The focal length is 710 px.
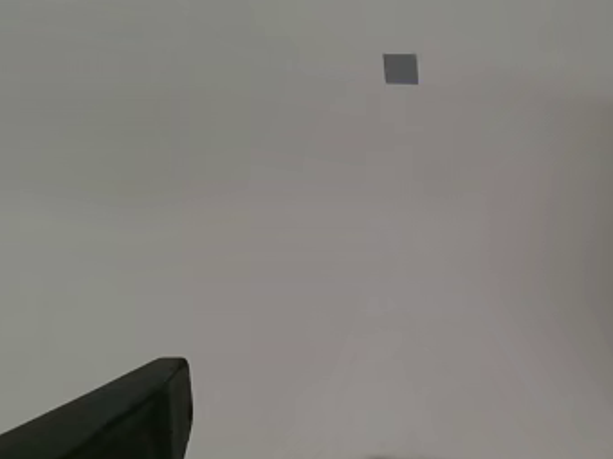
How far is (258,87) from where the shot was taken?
1.501 ft

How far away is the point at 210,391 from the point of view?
1.298 ft

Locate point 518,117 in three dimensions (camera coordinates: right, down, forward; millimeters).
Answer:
(140, -74, 463)

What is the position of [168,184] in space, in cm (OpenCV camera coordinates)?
(-8.1, -2.6, 43.3)

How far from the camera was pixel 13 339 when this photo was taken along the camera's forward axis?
399mm

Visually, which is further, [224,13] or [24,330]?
[224,13]

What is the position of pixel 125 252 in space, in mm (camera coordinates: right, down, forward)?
(-103, 14, 419)

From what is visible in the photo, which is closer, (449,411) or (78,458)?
(78,458)

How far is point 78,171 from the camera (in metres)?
0.43

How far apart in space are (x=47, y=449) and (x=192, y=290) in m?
0.34

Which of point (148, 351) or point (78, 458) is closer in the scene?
point (78, 458)

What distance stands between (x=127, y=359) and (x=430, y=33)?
28.4 centimetres

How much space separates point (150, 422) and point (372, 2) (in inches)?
17.14

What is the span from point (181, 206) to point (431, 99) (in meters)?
0.17

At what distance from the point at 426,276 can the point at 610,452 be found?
150 mm

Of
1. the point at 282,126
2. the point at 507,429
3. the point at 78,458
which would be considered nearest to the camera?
the point at 78,458

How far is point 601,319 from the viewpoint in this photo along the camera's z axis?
1.381 feet

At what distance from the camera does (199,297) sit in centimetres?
41.2

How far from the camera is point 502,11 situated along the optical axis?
0.49 metres

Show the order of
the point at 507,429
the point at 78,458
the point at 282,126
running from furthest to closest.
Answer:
1. the point at 282,126
2. the point at 507,429
3. the point at 78,458

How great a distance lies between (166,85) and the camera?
45.4 centimetres

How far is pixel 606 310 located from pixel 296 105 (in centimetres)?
23.3

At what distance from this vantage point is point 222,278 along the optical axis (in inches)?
16.42
